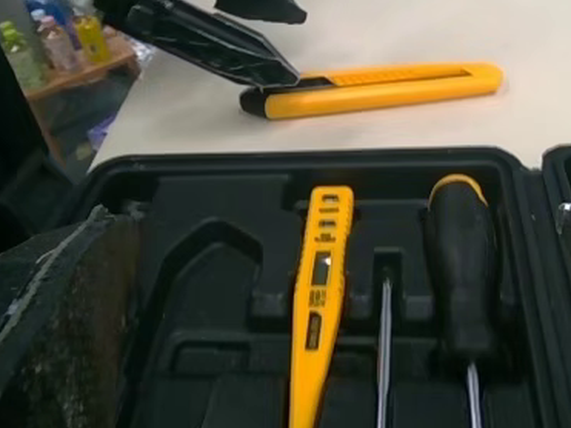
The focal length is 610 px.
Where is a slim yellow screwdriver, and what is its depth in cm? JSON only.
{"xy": [317, 305], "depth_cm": 20.8}
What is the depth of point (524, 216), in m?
0.218
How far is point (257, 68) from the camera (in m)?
0.299
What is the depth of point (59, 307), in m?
0.068
